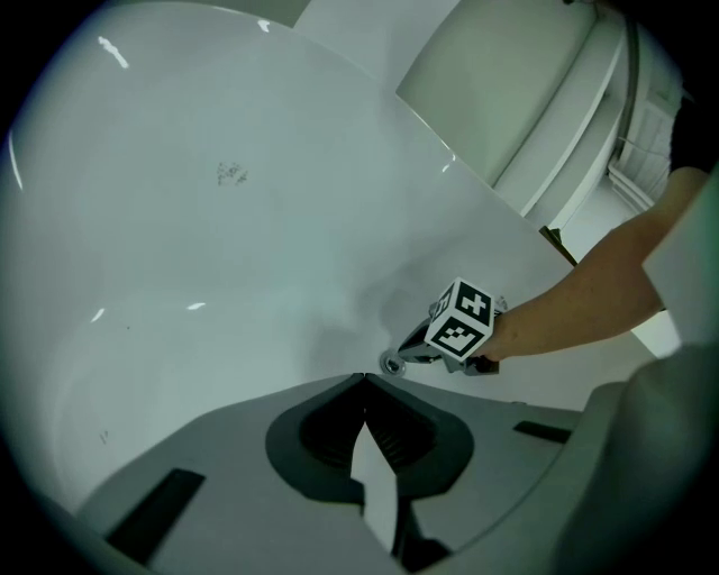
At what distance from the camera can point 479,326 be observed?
0.184 m

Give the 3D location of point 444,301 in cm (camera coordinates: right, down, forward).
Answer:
(11.6, 1.6, 23.0)

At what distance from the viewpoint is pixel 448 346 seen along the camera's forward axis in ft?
0.701

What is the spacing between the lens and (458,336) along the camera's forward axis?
0.656ft

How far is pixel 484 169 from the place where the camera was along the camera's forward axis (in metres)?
0.624

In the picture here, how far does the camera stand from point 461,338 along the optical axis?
20.0cm

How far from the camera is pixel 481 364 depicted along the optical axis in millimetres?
233

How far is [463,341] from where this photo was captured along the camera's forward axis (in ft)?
0.656

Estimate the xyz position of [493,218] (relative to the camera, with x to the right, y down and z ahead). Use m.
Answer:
(0.313, -0.172, 0.332)

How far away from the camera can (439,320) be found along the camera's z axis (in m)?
0.207

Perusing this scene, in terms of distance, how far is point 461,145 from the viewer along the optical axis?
503 mm
